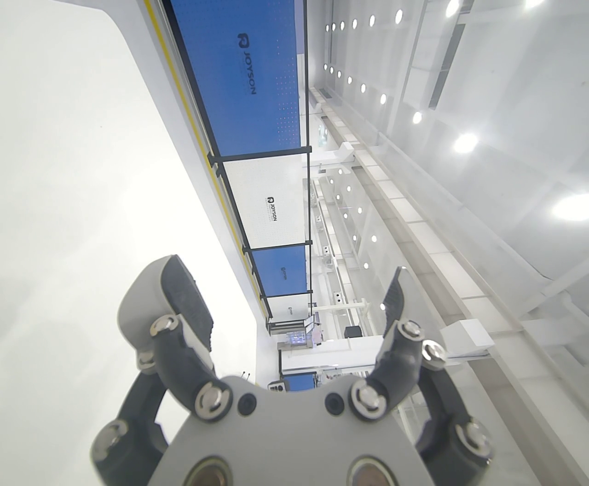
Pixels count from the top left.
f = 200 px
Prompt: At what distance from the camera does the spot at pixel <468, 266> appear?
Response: Somewhere near 326.9 centimetres.

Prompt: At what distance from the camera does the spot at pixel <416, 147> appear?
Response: Somewhere near 387.6 centimetres.

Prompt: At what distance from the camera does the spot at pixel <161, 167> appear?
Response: Somewhere near 32.5 centimetres.

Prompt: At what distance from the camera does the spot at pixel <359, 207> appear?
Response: Somewhere near 558.3 centimetres.

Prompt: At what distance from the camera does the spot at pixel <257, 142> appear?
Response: Somewhere near 157.9 centimetres.

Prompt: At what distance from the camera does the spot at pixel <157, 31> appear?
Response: Somewhere near 138.3 centimetres.

